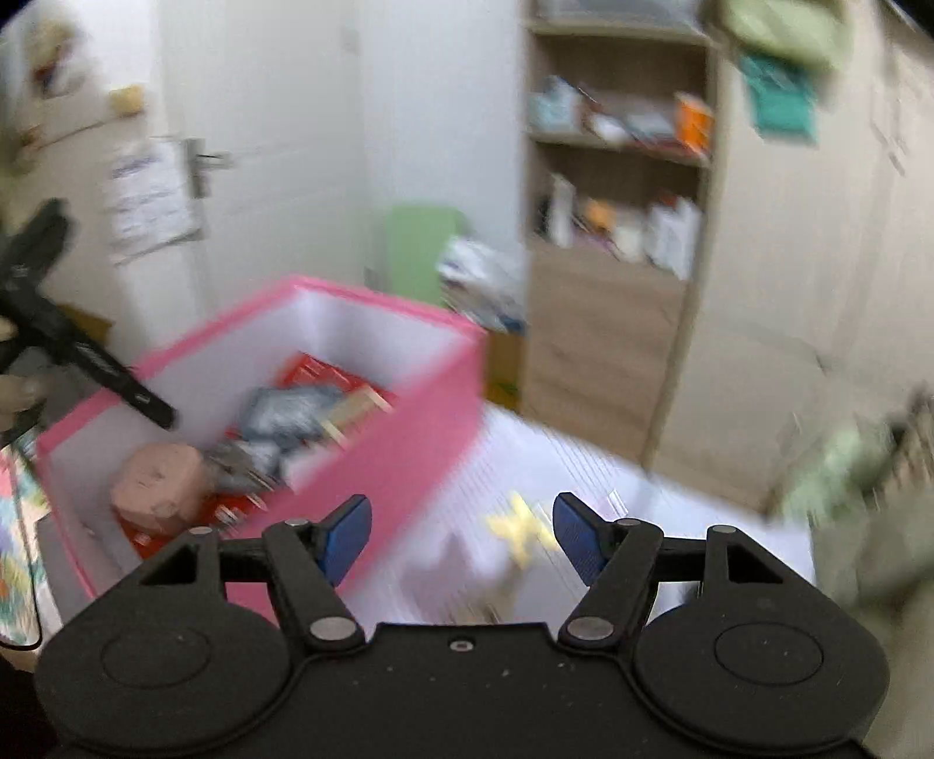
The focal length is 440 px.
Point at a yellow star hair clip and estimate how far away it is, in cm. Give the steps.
Location: (517, 528)
Edge pixels: (507, 542), (539, 518)
Size in pixels = √((539 - 507)² + (542 - 518)²) = 40 px
Physical size ≈ 2.8 cm
Depth = focal length · physical size / size in pixels = 440 · 2.8 / 40 = 30.8 cm
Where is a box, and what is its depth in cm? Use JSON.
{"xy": [86, 444], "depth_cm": 22.9}
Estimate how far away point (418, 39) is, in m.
1.16
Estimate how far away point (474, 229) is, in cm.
154.2
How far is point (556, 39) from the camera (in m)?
0.83
